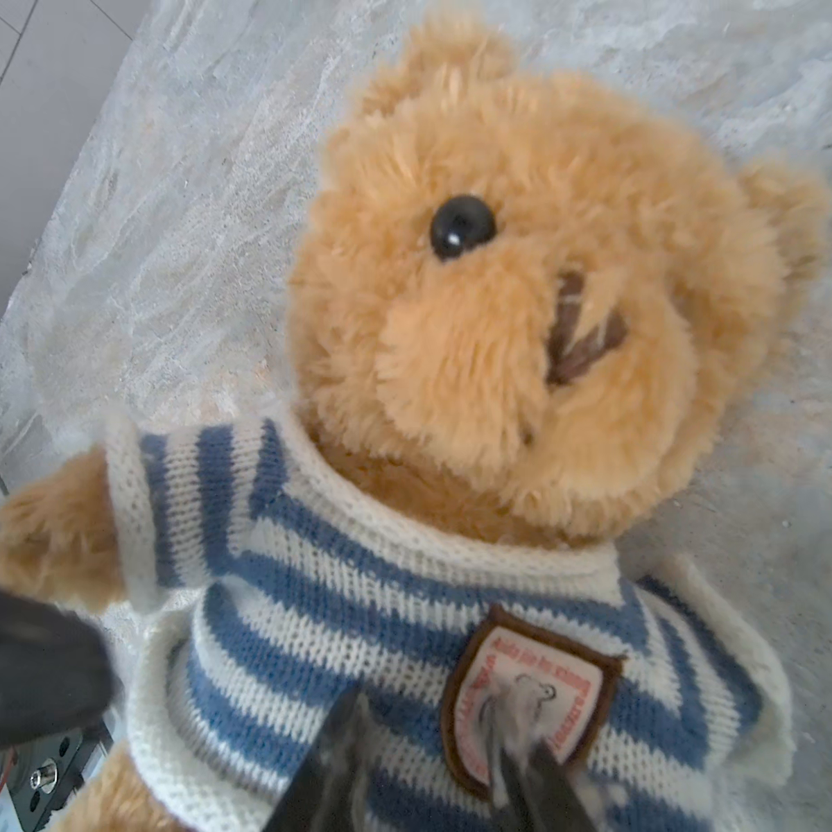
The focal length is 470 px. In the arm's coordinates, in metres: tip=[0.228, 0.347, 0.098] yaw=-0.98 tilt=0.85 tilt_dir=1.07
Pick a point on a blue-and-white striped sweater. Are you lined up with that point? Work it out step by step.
Blue-and-white striped sweater: pixel (326, 577)
Where the gripper would land if lowered vertically: (412, 716)
Offset right in the image: about -0.014 m
Offset up in the image: about 0.026 m
Image right, in the arm's axes = (cos(yaw), sin(yaw)) = (cos(-0.98), sin(-0.98)) = (0.557, -0.830)
Image up, in the arm's axes = (-sin(yaw), cos(yaw)) = (0.830, 0.557)
Move = offset right * image right + offset up * image up = -0.014 * (0.557, -0.830) + 0.026 * (0.830, 0.557) = (0.014, 0.026) m
Goal = tip + move = (0.228, 0.347) + (0.014, 0.026) = (0.242, 0.373) m
Length of the move = sqrt(0.014^2 + 0.026^2) = 0.030 m
Lined up (within 0.02 m)? 0.030 >= 0.02, so no
